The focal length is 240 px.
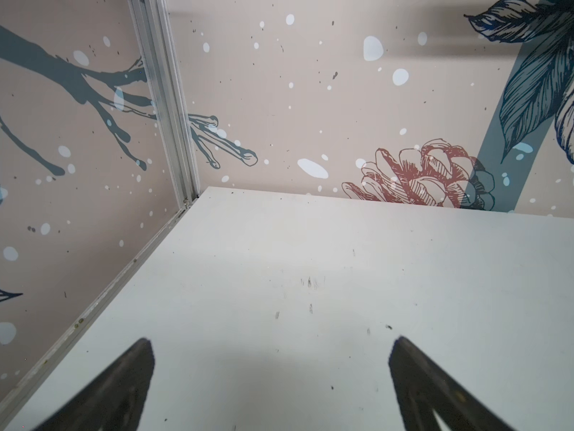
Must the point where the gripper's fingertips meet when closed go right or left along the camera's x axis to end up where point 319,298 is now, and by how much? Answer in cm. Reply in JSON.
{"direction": "right", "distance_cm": 4.6}

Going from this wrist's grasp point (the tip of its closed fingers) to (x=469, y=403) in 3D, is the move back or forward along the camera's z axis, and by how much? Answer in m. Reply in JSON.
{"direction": "back", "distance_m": 0.030}

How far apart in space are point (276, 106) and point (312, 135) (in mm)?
84

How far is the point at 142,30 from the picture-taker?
36.3 centimetres

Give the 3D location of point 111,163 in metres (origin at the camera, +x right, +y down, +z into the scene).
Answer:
(-0.264, -0.074, 0.345)

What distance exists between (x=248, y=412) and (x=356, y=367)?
0.343 feet

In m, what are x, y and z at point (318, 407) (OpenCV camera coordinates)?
(0.025, 0.151, 0.210)

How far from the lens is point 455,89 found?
1.300 ft

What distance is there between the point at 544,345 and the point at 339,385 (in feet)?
0.70

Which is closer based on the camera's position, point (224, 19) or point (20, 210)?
point (20, 210)

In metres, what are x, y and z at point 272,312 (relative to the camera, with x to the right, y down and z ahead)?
(-0.018, 0.104, 0.281)

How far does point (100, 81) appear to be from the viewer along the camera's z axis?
31.3 cm

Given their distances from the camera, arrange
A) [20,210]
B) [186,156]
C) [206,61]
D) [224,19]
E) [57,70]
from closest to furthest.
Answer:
[20,210], [57,70], [224,19], [206,61], [186,156]

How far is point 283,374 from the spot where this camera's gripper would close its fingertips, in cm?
16.2

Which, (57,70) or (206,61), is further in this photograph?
(206,61)

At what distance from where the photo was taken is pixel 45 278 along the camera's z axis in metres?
0.27

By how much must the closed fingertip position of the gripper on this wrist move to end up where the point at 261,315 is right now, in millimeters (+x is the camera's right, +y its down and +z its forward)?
(-22, 57, 182)

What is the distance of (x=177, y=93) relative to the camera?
43.4 centimetres

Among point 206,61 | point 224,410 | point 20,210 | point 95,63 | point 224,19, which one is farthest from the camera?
point 206,61

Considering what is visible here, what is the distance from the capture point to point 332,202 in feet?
1.56

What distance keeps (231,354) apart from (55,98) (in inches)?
13.19

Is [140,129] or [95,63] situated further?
[140,129]

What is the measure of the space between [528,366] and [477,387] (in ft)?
0.20

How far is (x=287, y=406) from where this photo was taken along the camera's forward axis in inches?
8.27

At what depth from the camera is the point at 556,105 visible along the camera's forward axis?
1.287 ft

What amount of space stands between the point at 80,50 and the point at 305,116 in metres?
0.34

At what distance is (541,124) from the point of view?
406mm
